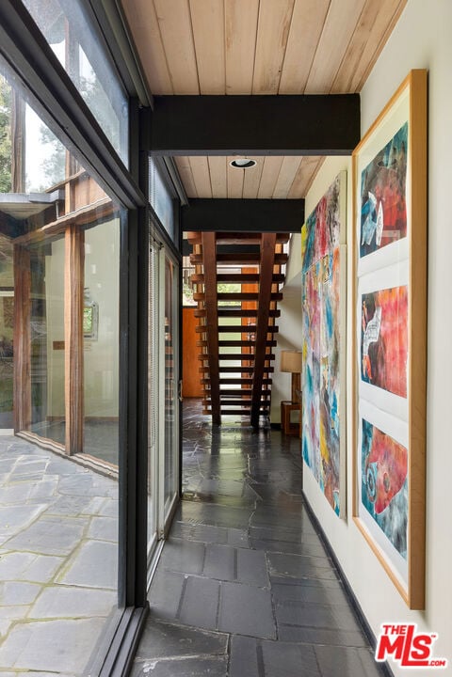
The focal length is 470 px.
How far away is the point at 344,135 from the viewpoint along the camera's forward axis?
2.29m

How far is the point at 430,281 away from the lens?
1488mm

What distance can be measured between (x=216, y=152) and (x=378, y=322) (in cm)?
116

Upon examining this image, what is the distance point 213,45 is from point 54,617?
7.85ft

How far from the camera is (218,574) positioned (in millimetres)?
2783

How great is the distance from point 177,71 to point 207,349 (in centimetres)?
450

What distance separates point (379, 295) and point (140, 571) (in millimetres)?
1742

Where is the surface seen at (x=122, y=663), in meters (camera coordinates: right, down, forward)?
(-0.42, 1.32, 1.89)

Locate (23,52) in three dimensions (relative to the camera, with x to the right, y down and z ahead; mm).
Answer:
(-459, -649, 1055)

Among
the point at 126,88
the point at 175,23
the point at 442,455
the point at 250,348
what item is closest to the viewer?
the point at 442,455

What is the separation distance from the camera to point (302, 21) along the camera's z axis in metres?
1.74

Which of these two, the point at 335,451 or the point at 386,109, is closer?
the point at 386,109

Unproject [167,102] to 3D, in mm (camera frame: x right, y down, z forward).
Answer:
(-290, -1161, 2293)

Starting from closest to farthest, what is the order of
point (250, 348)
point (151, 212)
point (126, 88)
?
point (126, 88), point (151, 212), point (250, 348)

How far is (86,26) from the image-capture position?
61.9 inches

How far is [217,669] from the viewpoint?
194 cm

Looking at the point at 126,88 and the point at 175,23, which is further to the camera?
the point at 126,88

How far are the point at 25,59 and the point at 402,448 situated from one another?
1609mm

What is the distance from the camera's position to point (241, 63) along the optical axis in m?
2.00

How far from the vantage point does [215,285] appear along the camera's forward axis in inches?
215

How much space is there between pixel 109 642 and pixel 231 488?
2455 mm

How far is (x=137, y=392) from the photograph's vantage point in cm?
229

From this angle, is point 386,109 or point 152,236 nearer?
point 386,109
